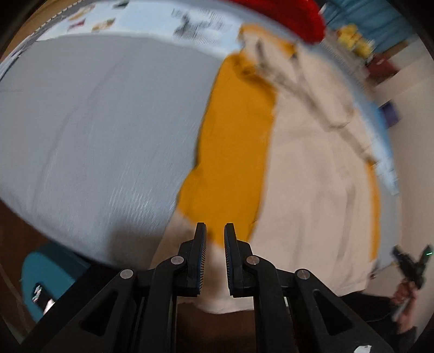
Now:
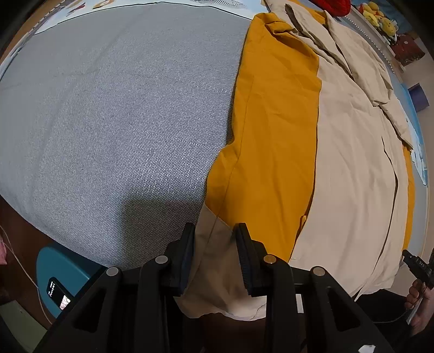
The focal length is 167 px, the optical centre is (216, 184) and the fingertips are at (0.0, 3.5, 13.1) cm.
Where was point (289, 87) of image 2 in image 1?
[247, 121]
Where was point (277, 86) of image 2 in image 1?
[236, 122]
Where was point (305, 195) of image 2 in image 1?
[252, 207]
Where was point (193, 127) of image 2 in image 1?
[170, 154]
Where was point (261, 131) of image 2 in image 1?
[219, 158]
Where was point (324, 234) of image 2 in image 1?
[272, 238]
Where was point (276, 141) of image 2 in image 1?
[230, 166]
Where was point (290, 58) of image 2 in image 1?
[251, 96]
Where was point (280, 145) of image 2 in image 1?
[233, 169]
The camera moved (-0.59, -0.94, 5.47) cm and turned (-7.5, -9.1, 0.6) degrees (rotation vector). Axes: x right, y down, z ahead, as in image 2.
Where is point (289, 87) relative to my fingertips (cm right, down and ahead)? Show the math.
In image 1: (247, 121)
Lens distortion: too large to triangulate
Depth ≈ 15.8 cm
Right of the camera ≈ 8.5 cm
Down from the camera ≈ -11.3 cm
Offset = (right, down, depth) − fingertips = (8.5, -11.3, 15.8) − (0.0, 3.5, 13.1) = (8.5, -14.8, 2.7) cm
Is that point where the fingertips would close? no
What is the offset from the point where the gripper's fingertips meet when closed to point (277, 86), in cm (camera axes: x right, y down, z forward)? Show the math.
In image 1: (236, 122)
Lens distortion: too large to triangulate
Depth ≈ 15.3 cm
Right of the camera ≈ 6.8 cm
Down from the camera ≈ -10.8 cm
Offset = (right, down, depth) − fingertips = (6.8, -10.8, 15.3) − (0.0, 3.5, 13.1) = (6.8, -14.3, 2.2) cm
Is that point where the fingertips would close? no
